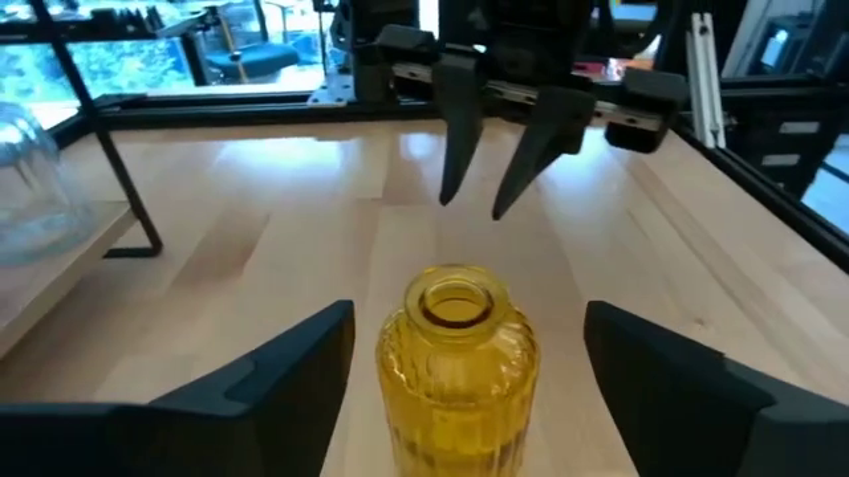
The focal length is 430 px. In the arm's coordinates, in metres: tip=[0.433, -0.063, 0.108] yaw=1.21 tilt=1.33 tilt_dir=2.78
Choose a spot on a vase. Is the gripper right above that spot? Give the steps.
Vase: pixel (457, 358)
Where the gripper would land: (465, 370)
Gap right in the picture ≈ -0.002 m
Gap up in the picture ≈ 0.003 m
Picture right, in the arm's axes = (cos(yaw), sin(yaw)) = (cos(1.21), sin(1.21)) = (0.353, 0.936)
Picture up, in the arm's axes = (-sin(yaw), cos(yaw)) = (-0.936, 0.353)
Move = gap right · picture right + gap up · picture up = -0.002 · (0.353, 0.936) + 0.003 · (-0.936, 0.353) = (-0.004, -0.001) m
New position = tip + move = (0.433, -0.063) + (-0.004, -0.001) = (0.429, -0.064) m
Distance to move = √((-0.004)² + (-0.001)²) = 0.004 m
Lined up (within 0.02 m)? 0.004 < 0.02, so yes
